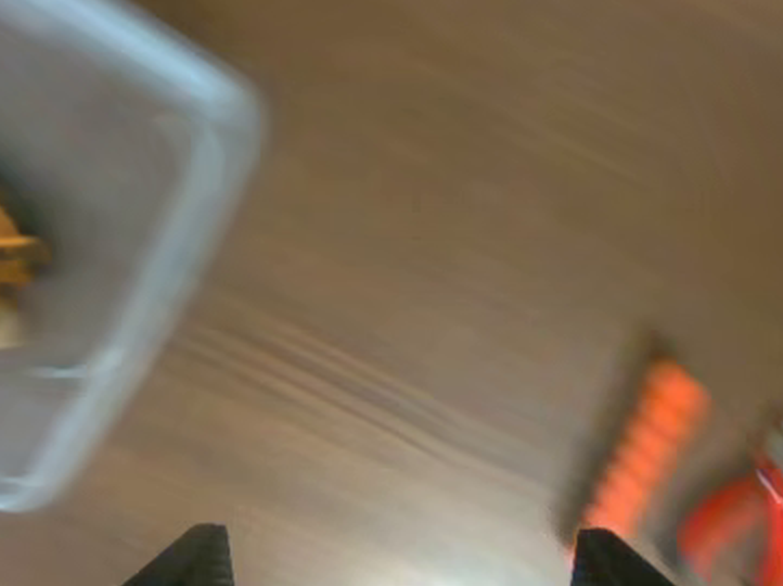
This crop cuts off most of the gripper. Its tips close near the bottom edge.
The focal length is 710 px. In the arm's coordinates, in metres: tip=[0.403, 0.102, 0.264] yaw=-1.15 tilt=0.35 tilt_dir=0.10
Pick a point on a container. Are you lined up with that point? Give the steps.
Container: at (103, 111)
Spot straight below the gripper: (336, 315)
Offset right in the image ≈ -0.114 m
Offset up in the image ≈ 0.102 m
Image right, in the arm's axes = (cos(yaw), sin(yaw)) = (cos(-1.15), sin(-1.15)) = (0.408, -0.913)
Image up, in the arm's axes = (-sin(yaw), cos(yaw)) = (0.913, 0.408)
Move = offset right × image right + offset up × image up = -0.114 × (0.408, -0.913) + 0.102 × (0.913, 0.408) = (0.047, 0.146) m
Goal = tip + move = (0.403, 0.102) + (0.047, 0.146) = (0.450, 0.248) m
Length of the move = √(0.047² + 0.146²) = 0.153 m
Lined up (within 0.02 m)? 0.153 ≥ 0.02, so no
